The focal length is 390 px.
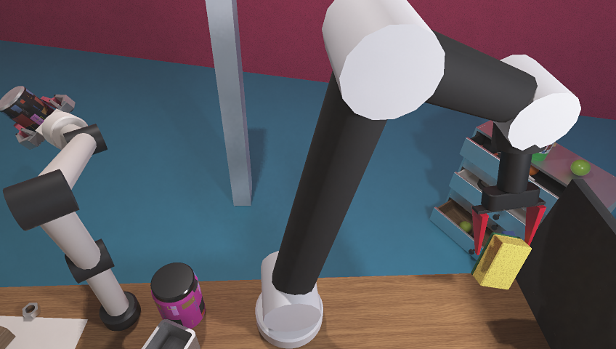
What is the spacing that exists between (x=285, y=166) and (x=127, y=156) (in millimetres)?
956

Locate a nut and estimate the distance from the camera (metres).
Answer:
(30, 307), 0.768 metres

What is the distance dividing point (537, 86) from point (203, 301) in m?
0.672

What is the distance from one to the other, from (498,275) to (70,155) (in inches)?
28.96

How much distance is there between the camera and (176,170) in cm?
229.5

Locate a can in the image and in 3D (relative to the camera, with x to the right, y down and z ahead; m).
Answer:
[25, 107], at (-0.630, -0.148, 0.871)

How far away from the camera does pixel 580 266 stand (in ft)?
2.215

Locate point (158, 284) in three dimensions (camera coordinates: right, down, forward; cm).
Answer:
(-26.2, 19.3, 68.7)

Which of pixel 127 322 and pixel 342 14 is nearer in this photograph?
pixel 342 14

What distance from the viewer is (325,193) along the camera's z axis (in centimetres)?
49.6

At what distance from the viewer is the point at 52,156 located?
2341 millimetres

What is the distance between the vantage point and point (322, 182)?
1.592ft

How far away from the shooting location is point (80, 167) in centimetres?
56.6

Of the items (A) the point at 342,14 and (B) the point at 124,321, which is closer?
(A) the point at 342,14

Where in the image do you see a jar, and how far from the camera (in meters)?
(178, 294), 0.674 meters

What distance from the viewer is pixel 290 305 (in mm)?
643

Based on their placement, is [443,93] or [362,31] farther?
[443,93]

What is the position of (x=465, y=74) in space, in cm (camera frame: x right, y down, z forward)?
(17.7, -11.2, 43.7)

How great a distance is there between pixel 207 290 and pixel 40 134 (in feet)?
1.549

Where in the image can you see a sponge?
(500,261)

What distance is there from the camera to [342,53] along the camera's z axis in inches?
14.16
